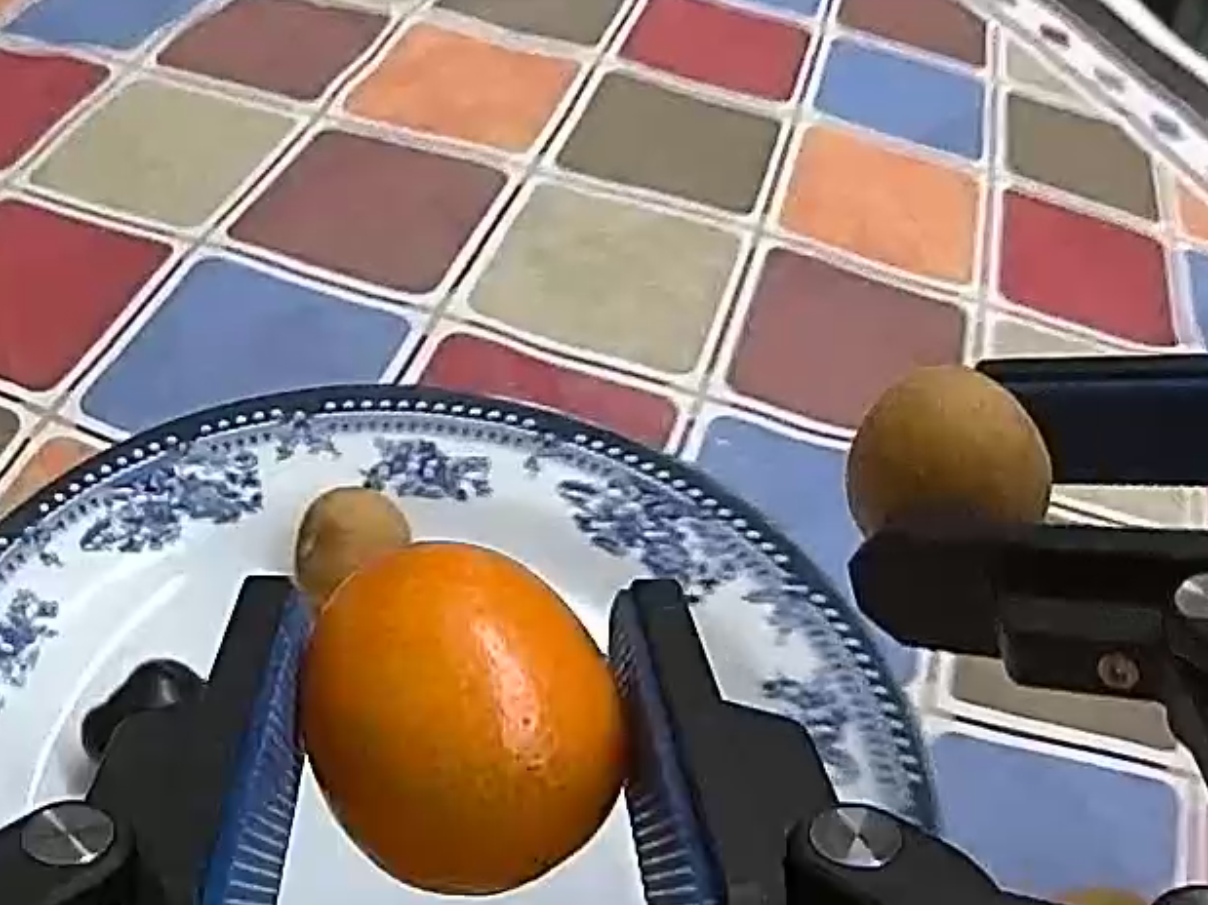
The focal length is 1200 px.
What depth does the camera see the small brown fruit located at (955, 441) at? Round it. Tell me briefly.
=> The distance from the camera to the small brown fruit located at (955, 441) is 14cm.
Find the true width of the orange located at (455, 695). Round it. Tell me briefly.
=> The orange located at (455, 695) is roughly 3cm across.
